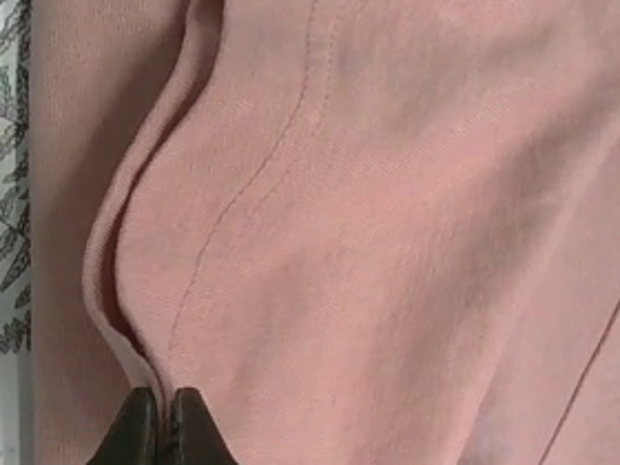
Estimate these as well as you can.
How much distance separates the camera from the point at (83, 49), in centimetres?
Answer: I'd estimate 16.4 centimetres.
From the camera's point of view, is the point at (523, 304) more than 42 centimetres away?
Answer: no
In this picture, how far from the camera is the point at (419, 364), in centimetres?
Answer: It's 20.8 centimetres away.
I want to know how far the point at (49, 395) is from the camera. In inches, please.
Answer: Somewhere near 6.9 inches.
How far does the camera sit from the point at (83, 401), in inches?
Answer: 6.9 inches from the camera.
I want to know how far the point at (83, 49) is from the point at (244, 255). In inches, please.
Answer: Roughly 2.1 inches in a straight line.
